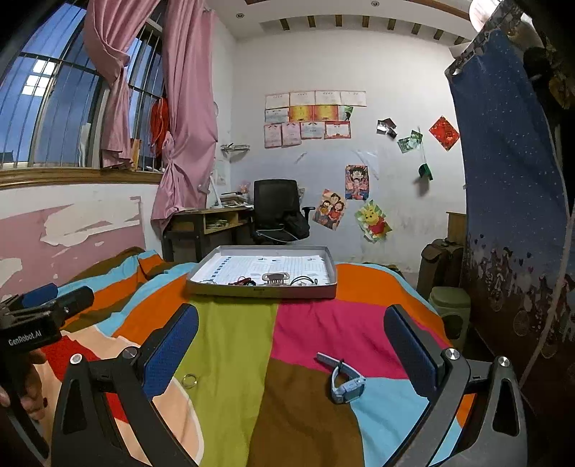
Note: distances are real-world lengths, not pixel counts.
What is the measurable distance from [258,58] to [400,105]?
1823 millimetres

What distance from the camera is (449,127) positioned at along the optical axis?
1.76 metres

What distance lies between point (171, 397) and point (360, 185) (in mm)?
2254

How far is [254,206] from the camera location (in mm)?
2059

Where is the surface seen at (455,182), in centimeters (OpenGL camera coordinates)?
(184.6, 65.7, -186.7)

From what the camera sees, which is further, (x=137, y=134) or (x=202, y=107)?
(x=202, y=107)

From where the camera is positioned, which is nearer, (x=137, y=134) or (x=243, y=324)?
(x=243, y=324)

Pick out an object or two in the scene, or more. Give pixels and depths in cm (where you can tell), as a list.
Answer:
- pale blue watch (344, 381)
- colourful striped blanket (309, 334): 38.7 cm
- blue patterned curtain (510, 215)
- desk (212, 222): 147.0 cm
- green bin (449, 305): 83.0 cm

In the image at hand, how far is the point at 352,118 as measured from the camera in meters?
2.02

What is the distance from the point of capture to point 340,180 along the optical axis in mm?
2168

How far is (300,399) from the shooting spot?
0.879 feet

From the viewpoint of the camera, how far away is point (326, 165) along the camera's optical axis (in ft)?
7.12

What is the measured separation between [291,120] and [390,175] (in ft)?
3.96

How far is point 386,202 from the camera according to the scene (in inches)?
82.62

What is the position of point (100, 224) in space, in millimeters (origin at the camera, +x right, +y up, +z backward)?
(-1006, 92, -854)

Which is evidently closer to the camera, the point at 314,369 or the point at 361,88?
the point at 314,369

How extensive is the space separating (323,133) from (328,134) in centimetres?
4.7

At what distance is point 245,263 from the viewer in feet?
2.01
